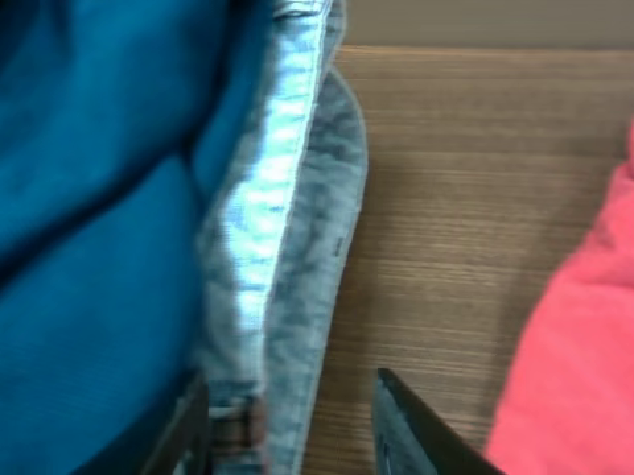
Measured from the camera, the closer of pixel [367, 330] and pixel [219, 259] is pixel [219, 259].
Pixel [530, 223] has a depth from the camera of 21.5 cm.
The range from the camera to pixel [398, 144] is 25.4 cm.
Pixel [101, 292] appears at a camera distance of 10.1 cm.
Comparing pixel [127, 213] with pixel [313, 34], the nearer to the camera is pixel [127, 213].
